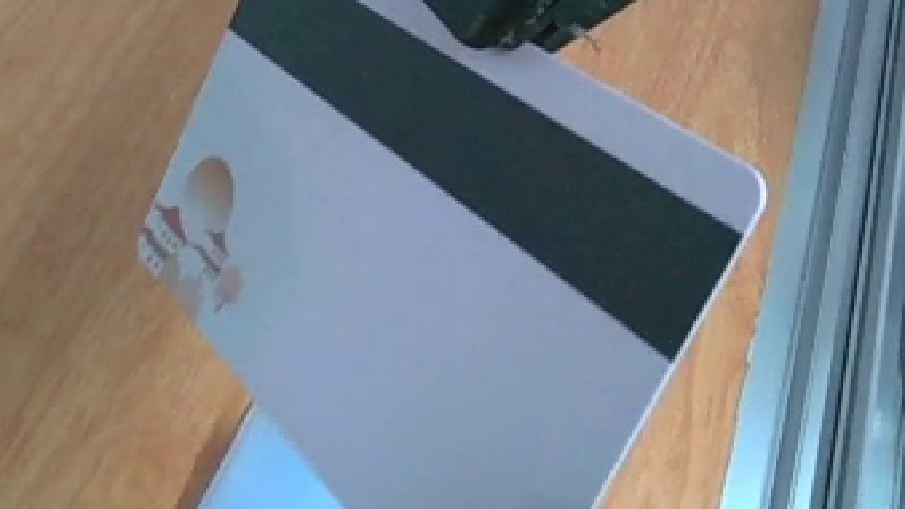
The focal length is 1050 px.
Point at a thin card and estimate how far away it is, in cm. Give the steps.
Location: (453, 255)
Endpoints: (303, 454), (528, 49)
Apparent span = sqrt((528 - 303)**2 + (454 - 49)**2) = 463 px
True span ~ 5.2 cm
Distance from the camera = focal length * true span / apparent span = 1050 * 5.2 / 463 = 11.8 cm
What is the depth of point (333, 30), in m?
0.127
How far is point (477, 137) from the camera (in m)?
0.109
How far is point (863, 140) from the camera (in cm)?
37.9
